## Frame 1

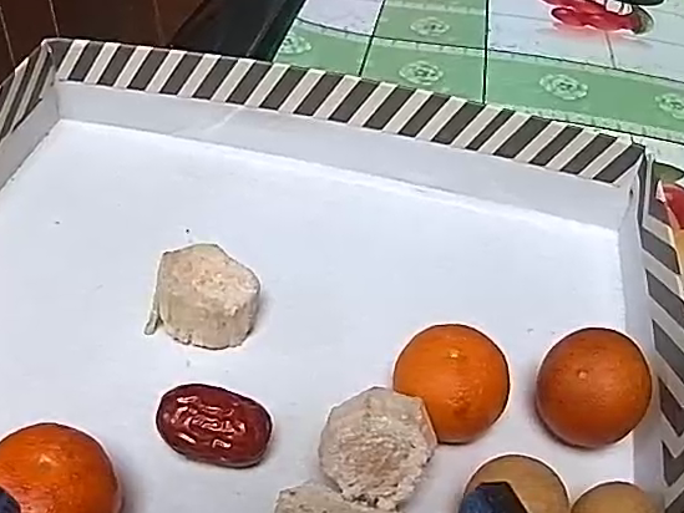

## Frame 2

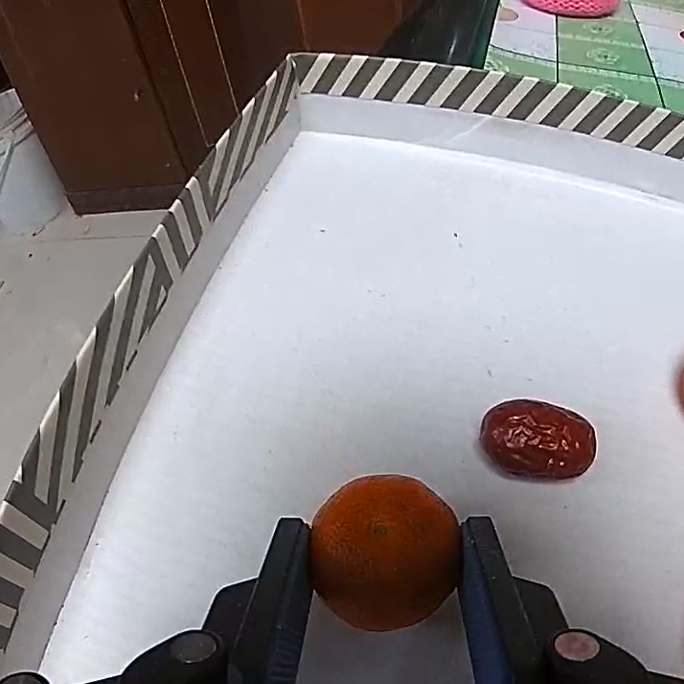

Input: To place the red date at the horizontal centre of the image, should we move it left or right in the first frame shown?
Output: right
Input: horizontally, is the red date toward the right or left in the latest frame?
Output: right
